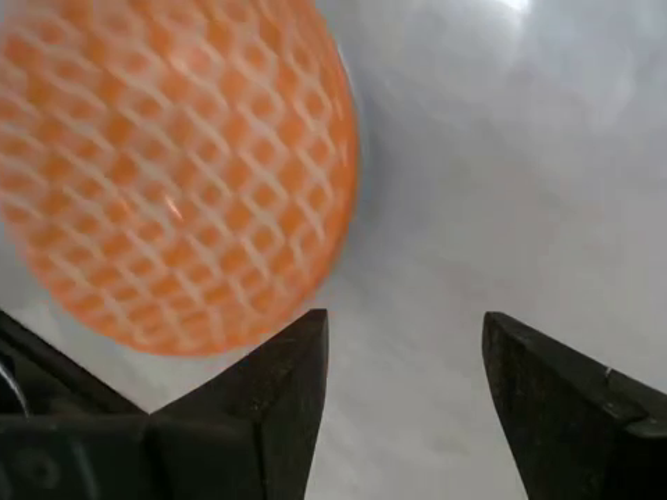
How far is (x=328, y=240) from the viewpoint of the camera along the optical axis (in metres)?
0.12

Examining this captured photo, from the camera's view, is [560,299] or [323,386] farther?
[560,299]

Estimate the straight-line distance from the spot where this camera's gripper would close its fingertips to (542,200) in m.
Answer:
0.08

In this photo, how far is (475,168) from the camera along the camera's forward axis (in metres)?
0.16

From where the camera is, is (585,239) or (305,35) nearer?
(305,35)

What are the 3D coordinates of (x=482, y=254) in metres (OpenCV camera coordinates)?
(0.055, 0.002, 0.166)

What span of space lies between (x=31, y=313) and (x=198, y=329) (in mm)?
144

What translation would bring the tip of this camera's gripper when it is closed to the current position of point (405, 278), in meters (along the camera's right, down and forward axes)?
(0.008, -0.009, 0.070)

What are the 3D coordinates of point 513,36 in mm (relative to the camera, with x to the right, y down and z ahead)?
(60, -71, 148)

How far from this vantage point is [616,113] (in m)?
0.14

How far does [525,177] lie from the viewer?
0.510ft

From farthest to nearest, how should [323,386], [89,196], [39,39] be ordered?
[89,196], [39,39], [323,386]

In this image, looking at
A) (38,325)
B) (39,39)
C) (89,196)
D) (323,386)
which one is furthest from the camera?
(38,325)

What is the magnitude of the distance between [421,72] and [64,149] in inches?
4.92

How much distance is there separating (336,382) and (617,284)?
0.382ft

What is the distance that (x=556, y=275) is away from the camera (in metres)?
0.16

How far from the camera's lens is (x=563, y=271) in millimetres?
158

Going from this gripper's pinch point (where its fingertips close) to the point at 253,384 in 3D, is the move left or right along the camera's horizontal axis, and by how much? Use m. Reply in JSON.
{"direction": "left", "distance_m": 0.032}

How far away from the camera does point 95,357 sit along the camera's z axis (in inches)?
9.22

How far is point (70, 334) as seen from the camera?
23.6cm

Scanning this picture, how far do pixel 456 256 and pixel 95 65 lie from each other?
0.14 meters

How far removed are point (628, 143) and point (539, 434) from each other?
0.373 ft

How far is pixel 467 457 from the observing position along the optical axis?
18.6cm

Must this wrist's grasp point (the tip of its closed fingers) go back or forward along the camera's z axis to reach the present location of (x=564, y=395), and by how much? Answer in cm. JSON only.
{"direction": "back", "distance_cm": 4.2}

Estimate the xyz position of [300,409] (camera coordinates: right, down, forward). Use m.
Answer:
(-0.006, 0.028, 0.082)

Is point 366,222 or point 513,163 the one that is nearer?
point 513,163

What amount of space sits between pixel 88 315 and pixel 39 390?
132 millimetres
